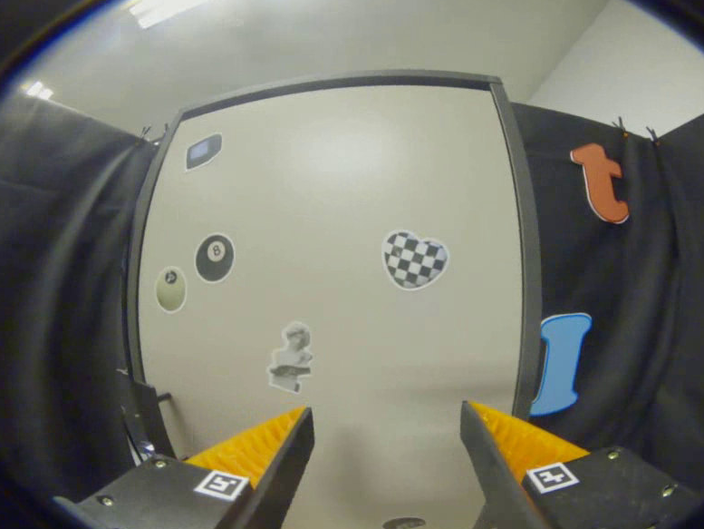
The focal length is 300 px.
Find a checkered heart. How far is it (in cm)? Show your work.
Pixel: (403, 251)
Opposite edges: (384, 252), (441, 272)
Size in the image = √((441 − 384)² + (272 − 252)²) = 60 px
Real size ≈ 4.6 cm
Distance from the camera = focal length × real size / size in the image = 300 × 4.6 / 60 = 23.0 cm
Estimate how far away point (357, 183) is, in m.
0.224
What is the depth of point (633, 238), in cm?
60.8
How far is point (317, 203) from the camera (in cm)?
22.3
